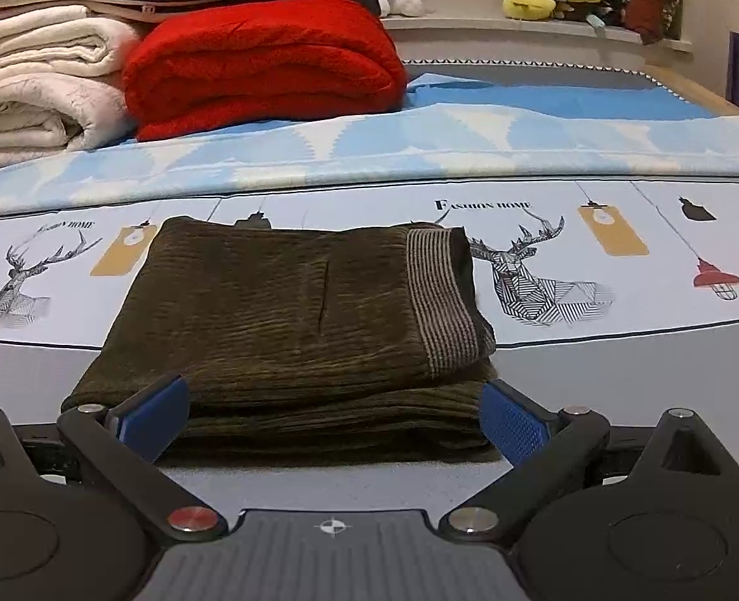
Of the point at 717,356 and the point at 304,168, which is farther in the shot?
the point at 304,168

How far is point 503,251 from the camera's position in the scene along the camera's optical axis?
510mm

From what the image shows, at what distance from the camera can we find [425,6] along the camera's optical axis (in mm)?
1241

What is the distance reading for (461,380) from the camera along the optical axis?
0.312 metres

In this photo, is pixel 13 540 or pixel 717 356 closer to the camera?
pixel 13 540

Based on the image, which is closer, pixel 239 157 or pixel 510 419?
pixel 510 419

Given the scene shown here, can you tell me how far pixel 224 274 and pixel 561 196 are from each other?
451 mm

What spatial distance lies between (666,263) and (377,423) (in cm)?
39.7

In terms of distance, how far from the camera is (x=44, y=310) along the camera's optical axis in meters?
0.465

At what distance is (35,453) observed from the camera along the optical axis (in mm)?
74

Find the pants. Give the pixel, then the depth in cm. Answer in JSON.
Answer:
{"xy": [289, 314], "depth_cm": 36.9}

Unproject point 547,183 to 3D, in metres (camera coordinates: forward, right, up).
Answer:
(0.635, 0.258, 0.163)

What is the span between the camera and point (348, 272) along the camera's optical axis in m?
0.388

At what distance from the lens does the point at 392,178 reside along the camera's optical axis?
66.5 cm

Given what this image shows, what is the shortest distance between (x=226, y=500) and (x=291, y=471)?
0.050 meters

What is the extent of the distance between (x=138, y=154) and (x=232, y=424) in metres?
0.754

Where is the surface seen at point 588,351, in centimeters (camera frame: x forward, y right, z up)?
(38.2, 19.1, -4.6)

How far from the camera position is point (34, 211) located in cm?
68.6
